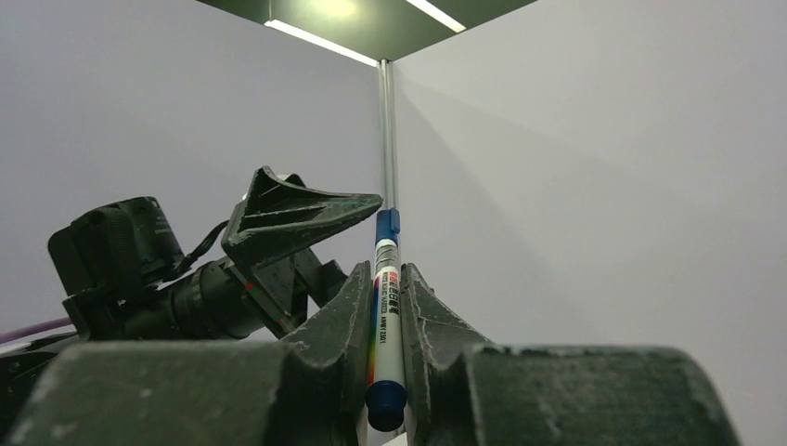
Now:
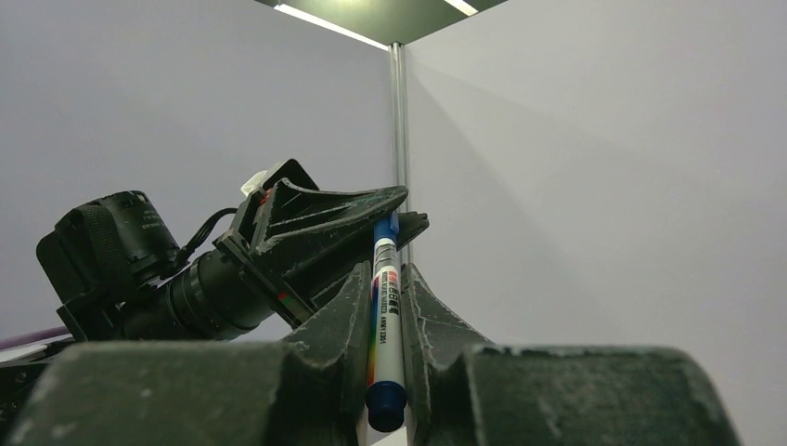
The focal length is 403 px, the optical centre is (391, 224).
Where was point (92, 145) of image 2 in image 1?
[82, 158]
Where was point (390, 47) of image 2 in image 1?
[378, 64]
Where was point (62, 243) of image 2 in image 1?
moved
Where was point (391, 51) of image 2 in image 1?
[379, 68]
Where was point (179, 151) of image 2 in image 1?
[169, 164]
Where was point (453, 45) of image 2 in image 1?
[439, 63]
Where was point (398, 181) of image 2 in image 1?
[386, 194]
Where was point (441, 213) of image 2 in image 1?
[428, 225]
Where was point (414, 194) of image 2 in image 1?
[401, 207]
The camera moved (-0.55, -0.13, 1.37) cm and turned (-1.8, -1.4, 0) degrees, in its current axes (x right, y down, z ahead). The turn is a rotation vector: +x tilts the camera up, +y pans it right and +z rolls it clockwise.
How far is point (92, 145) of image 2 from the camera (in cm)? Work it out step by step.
Same point in image 1: (82, 158)
Lens distortion: small
Without the rotation = (82, 158) rotated by (1.8, 1.4, 0) degrees = (96, 146)
Disparity in x = 96 - 92 = 4 px, too small to triangulate
Depth ≈ 58.6 cm
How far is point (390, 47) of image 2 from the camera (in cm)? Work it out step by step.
Same point in image 1: (378, 64)
Lens distortion: small
Without the rotation = (378, 64) rotated by (1.8, 1.4, 0) degrees = (388, 49)
Disparity in x = 388 - 390 = -2 px, too small to triangulate
Depth ≈ 99.9 cm
